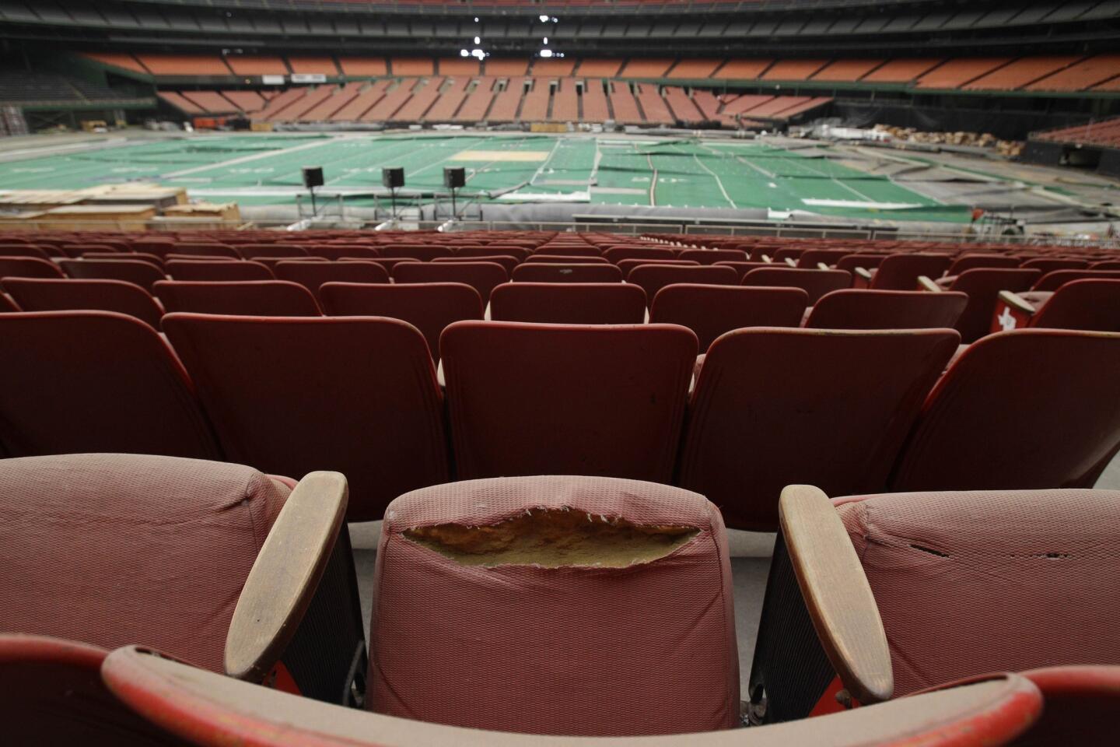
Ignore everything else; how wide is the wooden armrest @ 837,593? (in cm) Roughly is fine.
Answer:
The wooden armrest @ 837,593: about 6 centimetres.
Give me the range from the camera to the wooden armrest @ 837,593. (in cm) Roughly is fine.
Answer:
Its depth is about 66 centimetres.
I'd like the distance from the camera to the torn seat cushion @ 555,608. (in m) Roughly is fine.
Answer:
The camera is 0.73 metres from the torn seat cushion @ 555,608.
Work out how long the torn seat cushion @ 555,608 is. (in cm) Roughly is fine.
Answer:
Probably 40 centimetres.
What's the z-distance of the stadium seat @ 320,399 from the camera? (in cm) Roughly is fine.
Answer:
It's about 123 centimetres away.
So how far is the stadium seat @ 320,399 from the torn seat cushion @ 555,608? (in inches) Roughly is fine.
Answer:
They're about 27 inches apart.
